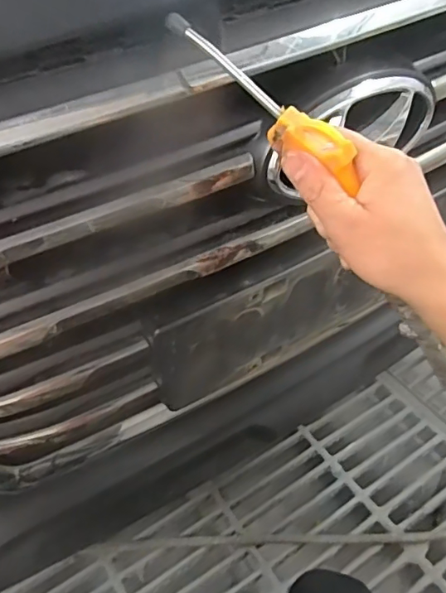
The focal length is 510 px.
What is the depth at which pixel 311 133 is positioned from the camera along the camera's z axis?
0.314 m

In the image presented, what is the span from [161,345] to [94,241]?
11.6 cm

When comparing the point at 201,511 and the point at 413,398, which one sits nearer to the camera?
the point at 201,511

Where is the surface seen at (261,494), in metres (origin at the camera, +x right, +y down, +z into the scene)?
(0.076, 0.390, 1.004)

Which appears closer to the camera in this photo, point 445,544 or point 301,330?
point 301,330

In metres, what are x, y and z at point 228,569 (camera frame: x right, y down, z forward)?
(0.010, 0.490, 0.915)

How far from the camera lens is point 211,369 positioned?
1.757 feet

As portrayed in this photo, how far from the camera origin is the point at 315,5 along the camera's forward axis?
0.388m

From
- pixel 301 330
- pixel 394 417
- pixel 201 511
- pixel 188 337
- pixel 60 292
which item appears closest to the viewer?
pixel 60 292

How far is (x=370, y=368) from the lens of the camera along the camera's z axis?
794 millimetres

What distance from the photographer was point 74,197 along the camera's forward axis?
1.208 feet

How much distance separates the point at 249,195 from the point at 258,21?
0.427ft

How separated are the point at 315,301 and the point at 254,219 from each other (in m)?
0.153

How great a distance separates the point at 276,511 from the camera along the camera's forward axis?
978mm

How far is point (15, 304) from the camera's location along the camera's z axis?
390 mm

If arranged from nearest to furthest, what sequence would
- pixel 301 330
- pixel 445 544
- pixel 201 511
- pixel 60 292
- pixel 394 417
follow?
1. pixel 60 292
2. pixel 301 330
3. pixel 445 544
4. pixel 201 511
5. pixel 394 417

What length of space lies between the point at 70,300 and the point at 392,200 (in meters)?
0.252

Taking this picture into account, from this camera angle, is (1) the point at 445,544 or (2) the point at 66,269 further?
(1) the point at 445,544

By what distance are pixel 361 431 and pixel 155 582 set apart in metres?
0.510

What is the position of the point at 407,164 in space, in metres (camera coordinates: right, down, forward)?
(0.114, -0.082, 0.320)

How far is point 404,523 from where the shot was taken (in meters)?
0.915

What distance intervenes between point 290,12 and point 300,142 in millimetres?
130

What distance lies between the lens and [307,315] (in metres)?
0.574
